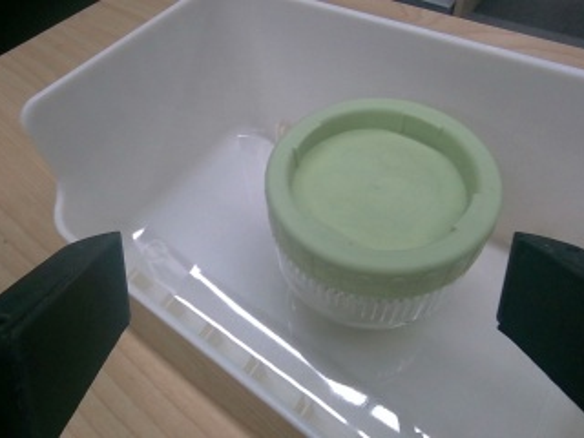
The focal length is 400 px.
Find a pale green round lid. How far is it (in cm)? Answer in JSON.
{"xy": [384, 177], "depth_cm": 14.7}
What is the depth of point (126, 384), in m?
0.18
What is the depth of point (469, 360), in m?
0.17
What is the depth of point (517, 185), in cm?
17.8
